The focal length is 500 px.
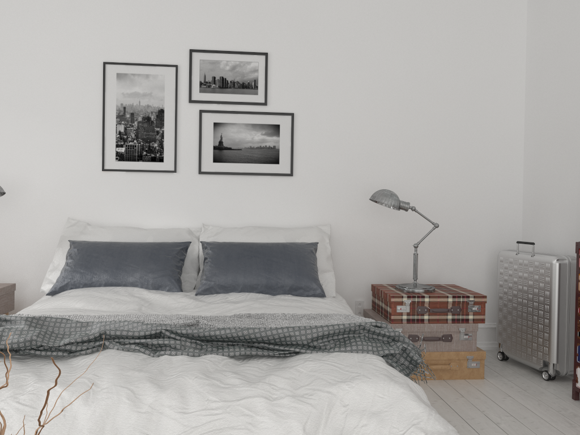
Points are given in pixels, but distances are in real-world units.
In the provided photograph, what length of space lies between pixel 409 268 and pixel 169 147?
208cm

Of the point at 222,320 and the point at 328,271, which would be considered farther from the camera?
the point at 328,271

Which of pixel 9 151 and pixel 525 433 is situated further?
pixel 9 151

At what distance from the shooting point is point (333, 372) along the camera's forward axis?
176 centimetres

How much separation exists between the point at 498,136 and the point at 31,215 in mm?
3658

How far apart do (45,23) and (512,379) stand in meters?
4.14

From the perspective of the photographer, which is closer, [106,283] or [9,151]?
[106,283]

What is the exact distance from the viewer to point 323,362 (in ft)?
6.04

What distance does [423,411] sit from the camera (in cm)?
163

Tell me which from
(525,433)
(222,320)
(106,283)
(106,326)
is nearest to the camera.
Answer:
(106,326)

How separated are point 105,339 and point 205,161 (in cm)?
203

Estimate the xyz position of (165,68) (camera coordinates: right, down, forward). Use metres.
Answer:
(-0.94, -1.12, 3.78)

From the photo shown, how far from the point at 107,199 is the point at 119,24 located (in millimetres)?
1311

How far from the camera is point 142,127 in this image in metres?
3.77

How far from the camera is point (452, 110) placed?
400 cm

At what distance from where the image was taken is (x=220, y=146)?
3828mm

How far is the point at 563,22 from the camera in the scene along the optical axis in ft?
11.7

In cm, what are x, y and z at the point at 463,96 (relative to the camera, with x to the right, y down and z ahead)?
(139, -97, 401)

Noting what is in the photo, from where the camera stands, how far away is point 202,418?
1546mm

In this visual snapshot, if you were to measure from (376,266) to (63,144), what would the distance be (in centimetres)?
255

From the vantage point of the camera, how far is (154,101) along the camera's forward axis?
12.4 feet

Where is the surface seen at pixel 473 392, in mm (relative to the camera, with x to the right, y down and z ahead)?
(1123, 1068, 3070)

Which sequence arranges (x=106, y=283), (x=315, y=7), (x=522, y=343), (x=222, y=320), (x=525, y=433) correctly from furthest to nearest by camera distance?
(x=315, y=7) > (x=522, y=343) > (x=106, y=283) > (x=525, y=433) > (x=222, y=320)
